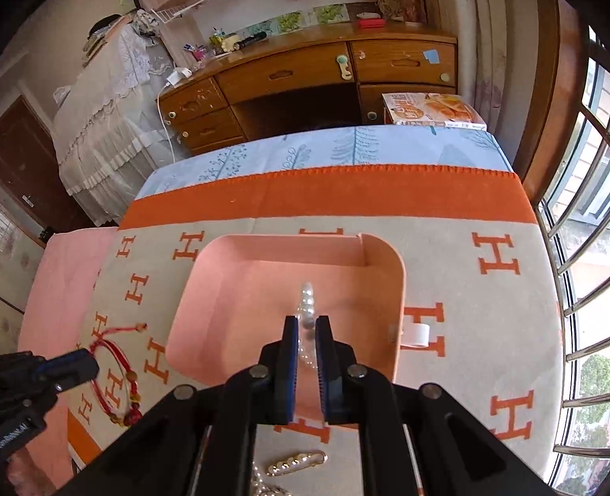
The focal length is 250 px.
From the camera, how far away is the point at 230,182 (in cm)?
33.7

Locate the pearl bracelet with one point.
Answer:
(307, 300)

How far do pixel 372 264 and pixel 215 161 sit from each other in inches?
12.97

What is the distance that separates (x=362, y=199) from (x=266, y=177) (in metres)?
0.14

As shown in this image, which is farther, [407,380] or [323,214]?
[323,214]

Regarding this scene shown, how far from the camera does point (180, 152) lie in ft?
3.62

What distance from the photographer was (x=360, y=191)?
260mm

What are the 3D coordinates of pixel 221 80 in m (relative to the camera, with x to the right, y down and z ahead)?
(-0.313, -0.636, 0.729)

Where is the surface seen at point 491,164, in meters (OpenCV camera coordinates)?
(0.235, -0.108, 0.231)

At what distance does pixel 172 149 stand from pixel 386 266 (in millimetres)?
1266

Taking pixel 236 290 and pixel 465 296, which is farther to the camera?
pixel 236 290

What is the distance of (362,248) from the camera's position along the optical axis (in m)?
0.19

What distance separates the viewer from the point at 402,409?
6.4cm

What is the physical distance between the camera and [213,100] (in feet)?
2.65

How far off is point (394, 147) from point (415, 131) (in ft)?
0.17

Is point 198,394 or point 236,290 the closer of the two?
point 198,394

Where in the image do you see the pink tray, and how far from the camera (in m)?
[225,304], 0.229 m

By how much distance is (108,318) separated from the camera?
0.28m

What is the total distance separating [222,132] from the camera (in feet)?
3.14
